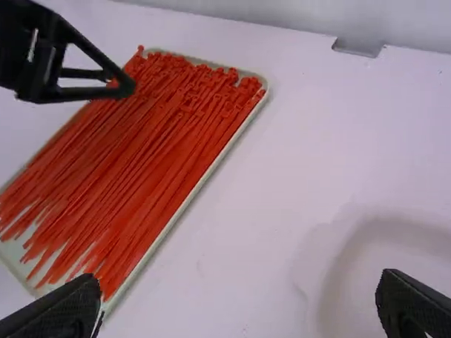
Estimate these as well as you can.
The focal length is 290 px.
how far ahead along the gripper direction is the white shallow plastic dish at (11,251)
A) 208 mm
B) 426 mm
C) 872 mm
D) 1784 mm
A
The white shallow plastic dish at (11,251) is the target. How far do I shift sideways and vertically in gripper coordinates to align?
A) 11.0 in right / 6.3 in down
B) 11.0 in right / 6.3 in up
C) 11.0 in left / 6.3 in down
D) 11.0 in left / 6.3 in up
C
